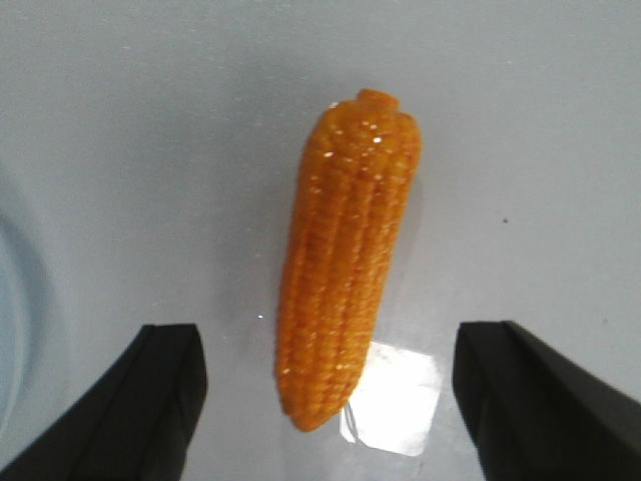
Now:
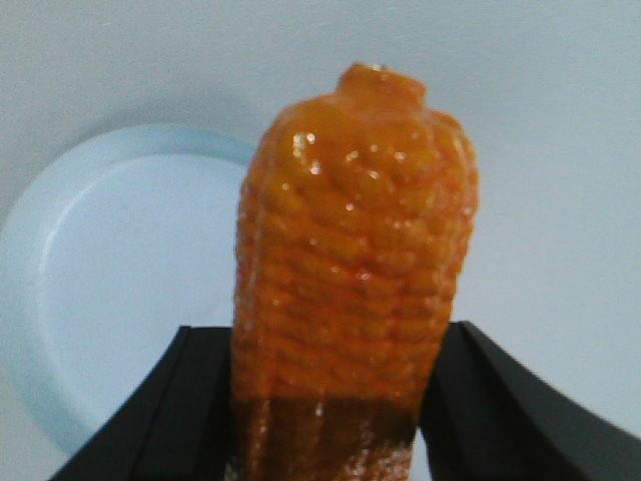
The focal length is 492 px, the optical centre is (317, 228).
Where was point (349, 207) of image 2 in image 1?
moved
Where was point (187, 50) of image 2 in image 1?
out of view
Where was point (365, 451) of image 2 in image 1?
moved
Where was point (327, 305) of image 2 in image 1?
moved
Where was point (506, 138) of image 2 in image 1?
[50, 30]
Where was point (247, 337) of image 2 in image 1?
on the gripper
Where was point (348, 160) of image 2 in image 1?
moved
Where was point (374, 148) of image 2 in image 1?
moved
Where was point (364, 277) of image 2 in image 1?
moved
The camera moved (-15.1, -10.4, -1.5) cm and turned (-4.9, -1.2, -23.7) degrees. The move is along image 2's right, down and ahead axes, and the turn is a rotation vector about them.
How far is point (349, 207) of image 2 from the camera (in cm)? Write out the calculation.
Same point in image 1: it moved, so can't triangulate
Depth ≈ 7.7 cm
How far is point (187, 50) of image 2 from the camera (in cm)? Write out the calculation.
Same point in image 1: out of view, so can't triangulate
Depth ≈ 23.2 cm
